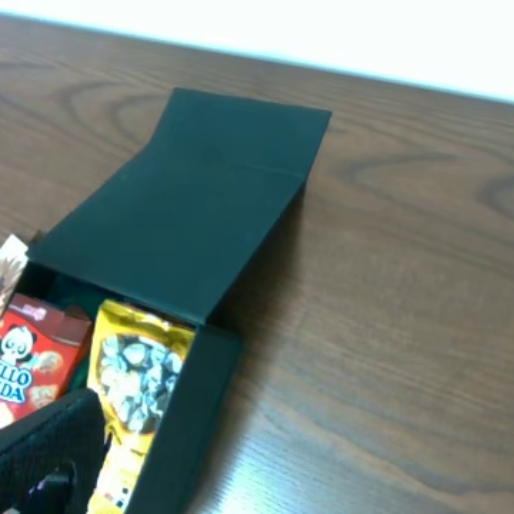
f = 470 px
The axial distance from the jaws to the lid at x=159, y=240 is 0.310 metres.
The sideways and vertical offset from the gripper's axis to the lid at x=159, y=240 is 0.148 metres left and 0.090 metres down.
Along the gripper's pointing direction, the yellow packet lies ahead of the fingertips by 0.245 metres.
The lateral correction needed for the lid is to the left.
